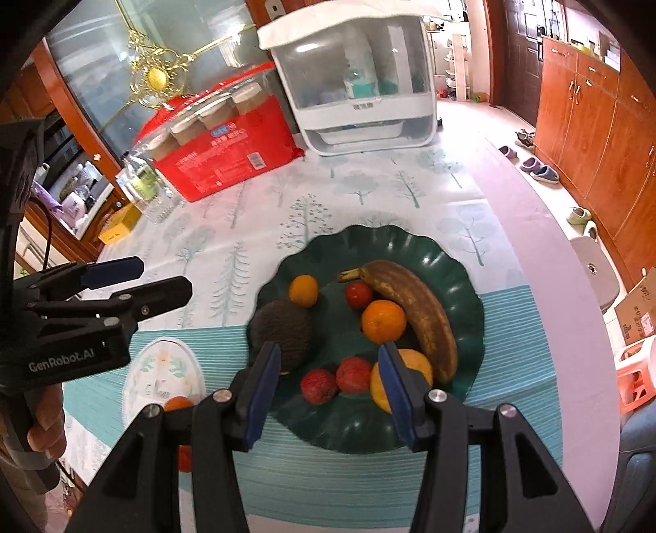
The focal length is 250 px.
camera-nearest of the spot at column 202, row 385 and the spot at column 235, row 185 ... spot at column 202, row 385
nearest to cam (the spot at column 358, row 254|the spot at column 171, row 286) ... spot at column 171, row 286
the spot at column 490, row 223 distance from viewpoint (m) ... 0.279
